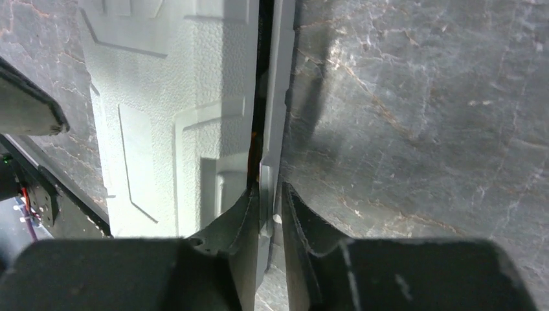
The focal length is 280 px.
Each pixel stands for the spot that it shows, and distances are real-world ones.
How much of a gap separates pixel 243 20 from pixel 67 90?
0.870 ft

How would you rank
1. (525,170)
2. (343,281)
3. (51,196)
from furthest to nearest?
(51,196) → (525,170) → (343,281)

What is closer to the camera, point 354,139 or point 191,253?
point 191,253

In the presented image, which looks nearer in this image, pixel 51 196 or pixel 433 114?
pixel 433 114

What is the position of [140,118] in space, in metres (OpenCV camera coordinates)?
(-0.068, -0.019, 0.142)

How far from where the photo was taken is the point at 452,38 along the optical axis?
0.361 ft

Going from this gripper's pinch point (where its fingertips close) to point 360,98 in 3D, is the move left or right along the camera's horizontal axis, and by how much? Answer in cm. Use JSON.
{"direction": "right", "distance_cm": 4.4}

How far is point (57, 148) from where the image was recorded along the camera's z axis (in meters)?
0.340

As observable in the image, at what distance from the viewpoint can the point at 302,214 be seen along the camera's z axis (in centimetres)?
9.9

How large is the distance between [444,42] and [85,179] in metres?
0.363

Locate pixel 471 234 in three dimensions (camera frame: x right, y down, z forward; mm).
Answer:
(91, 36, 127)

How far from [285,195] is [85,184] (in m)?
0.307

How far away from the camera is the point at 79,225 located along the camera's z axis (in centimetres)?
36.9

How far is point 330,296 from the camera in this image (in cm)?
4.6

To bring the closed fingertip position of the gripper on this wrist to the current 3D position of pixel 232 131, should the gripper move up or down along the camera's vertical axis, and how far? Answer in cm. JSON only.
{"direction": "up", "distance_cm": 2.8}

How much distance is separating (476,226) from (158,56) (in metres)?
0.160

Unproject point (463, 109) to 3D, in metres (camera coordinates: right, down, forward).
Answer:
(0.079, -0.019, 0.115)

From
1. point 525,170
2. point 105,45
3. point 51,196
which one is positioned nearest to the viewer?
point 525,170

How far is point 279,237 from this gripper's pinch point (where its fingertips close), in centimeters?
5.5

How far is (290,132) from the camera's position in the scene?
16.1cm

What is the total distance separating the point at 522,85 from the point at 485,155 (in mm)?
29

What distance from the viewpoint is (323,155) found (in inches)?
6.08

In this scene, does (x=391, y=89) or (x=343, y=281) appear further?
(x=391, y=89)

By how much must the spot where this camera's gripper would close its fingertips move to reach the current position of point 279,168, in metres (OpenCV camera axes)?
(0.005, -0.010, 0.023)

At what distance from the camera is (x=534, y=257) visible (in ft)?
0.384

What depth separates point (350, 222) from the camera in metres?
0.158

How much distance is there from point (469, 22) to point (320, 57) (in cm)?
6.2
